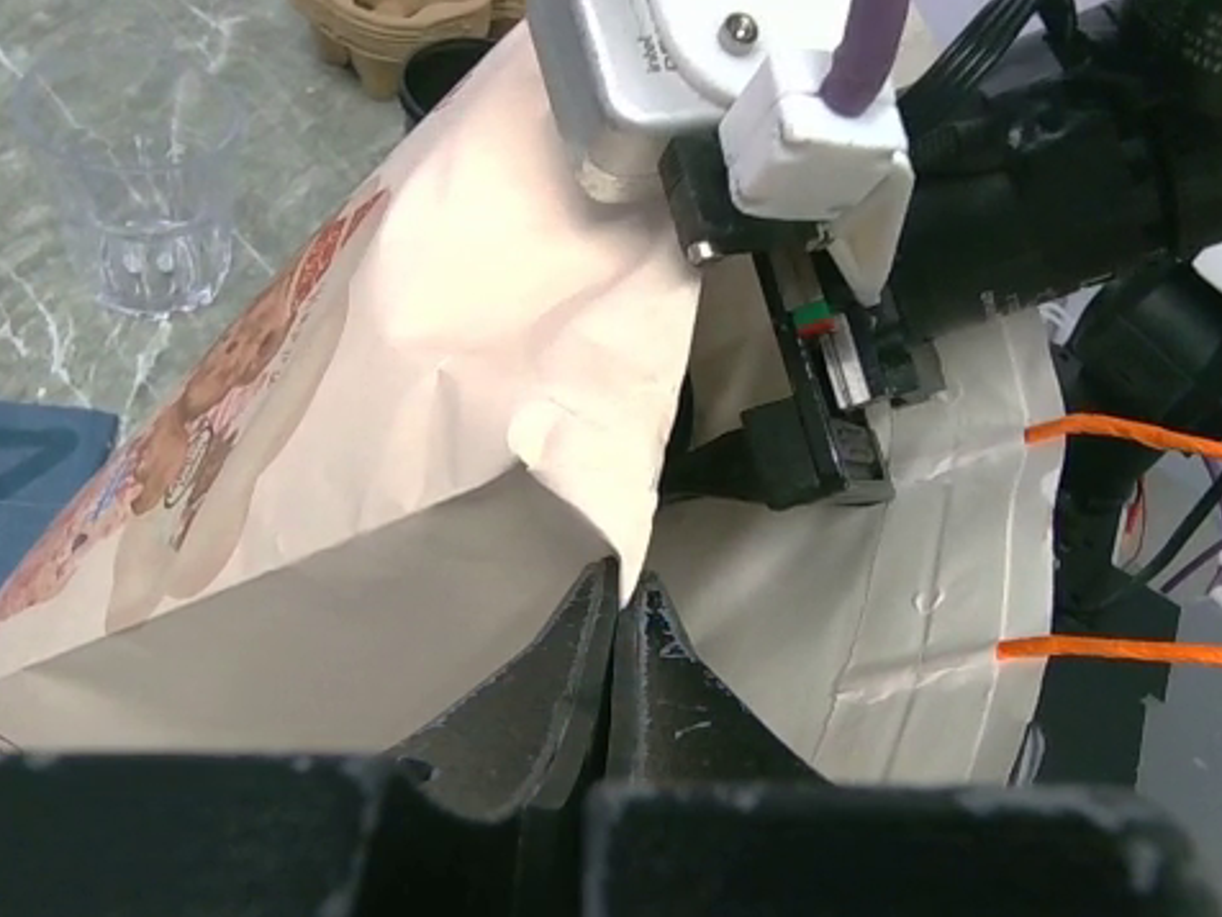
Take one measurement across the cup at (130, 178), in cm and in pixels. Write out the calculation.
Physical span ≈ 10.6 cm
Edge pixels: (59, 208), (242, 132)
Span in pixels = √((242 - 59)² + (208 - 132)²) = 198 px
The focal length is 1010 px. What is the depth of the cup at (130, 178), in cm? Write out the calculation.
Distance from the camera = focal length · physical span / span in pixels = 1010 · 10.6 / 198 = 54.1 cm
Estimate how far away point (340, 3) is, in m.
0.544
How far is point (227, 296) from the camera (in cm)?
47.7
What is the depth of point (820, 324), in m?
0.191
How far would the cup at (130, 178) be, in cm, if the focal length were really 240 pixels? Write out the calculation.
Distance from the camera = focal length · physical span / span in pixels = 240 · 10.6 / 198 = 12.8 cm
